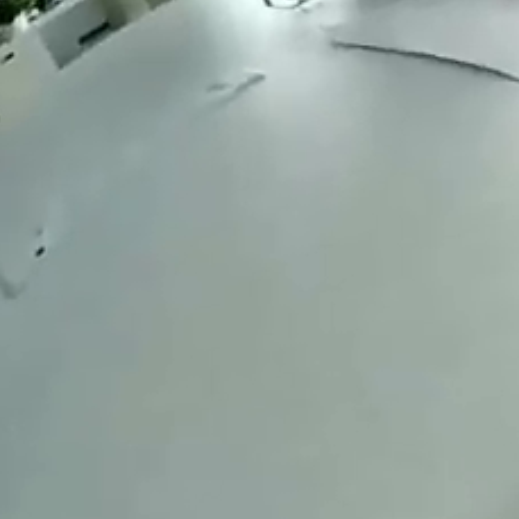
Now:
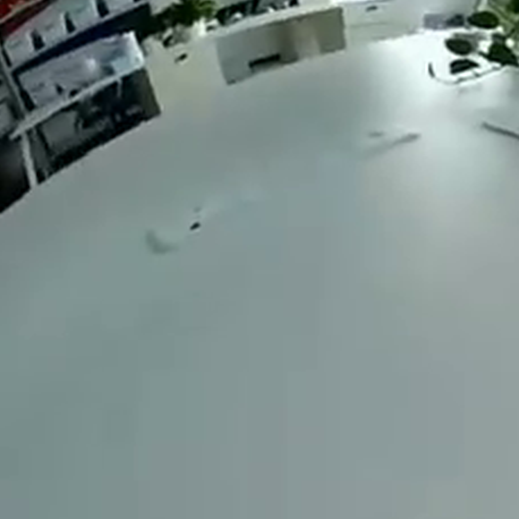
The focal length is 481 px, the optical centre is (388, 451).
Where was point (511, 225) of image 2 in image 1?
[392, 154]
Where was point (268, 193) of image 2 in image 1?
[113, 185]
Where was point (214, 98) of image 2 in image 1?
[46, 88]
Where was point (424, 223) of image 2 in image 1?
[293, 174]
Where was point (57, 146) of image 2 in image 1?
out of view
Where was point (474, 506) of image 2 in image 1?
[434, 515]
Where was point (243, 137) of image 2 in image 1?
[77, 126]
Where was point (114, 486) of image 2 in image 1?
out of view
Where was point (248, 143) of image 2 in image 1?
[82, 133]
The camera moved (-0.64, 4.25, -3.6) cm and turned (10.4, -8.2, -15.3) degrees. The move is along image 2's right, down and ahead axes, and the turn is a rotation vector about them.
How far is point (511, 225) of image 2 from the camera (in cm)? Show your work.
Same point in image 1: (392, 154)
Lens distortion: too large to triangulate
Depth by eye ≈ 33.3 cm
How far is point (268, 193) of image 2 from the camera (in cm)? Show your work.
Same point in image 1: (113, 185)
Lens distortion: too large to triangulate
Depth by eye ≈ 40.3 cm
